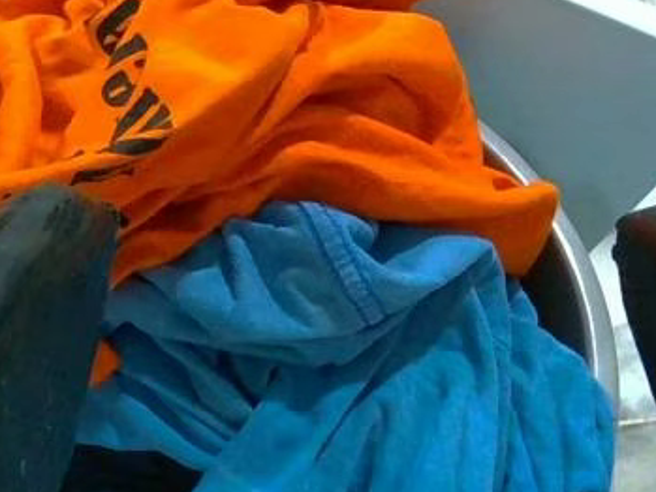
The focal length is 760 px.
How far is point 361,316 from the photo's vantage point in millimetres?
235

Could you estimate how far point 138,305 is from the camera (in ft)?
0.785

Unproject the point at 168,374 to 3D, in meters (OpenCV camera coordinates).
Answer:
(-0.052, 0.042, 0.250)

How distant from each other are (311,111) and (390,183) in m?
0.036

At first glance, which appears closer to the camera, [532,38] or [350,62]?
[350,62]

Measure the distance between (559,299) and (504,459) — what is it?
0.351ft

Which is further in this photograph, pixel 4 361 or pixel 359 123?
pixel 359 123

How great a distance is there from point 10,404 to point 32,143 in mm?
166

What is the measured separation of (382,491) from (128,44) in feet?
0.525

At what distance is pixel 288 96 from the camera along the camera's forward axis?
0.232 metres

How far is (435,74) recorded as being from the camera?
27.2 centimetres

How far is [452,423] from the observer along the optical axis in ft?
0.840

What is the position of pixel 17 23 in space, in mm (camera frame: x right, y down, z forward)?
(-102, -73, 244)

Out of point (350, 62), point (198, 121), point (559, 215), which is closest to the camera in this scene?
point (198, 121)

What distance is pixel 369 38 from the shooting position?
0.256 m

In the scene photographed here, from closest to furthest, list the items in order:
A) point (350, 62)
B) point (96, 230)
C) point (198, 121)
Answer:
point (96, 230), point (198, 121), point (350, 62)

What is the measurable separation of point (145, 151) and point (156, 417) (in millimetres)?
91

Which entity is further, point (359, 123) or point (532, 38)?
point (532, 38)

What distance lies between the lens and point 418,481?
0.247 meters

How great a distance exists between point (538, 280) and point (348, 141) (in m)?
0.148

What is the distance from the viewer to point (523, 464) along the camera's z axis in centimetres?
26.8

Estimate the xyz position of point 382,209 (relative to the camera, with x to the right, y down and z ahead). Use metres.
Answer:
(0.018, -0.012, 0.259)

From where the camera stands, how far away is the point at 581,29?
36.9 centimetres
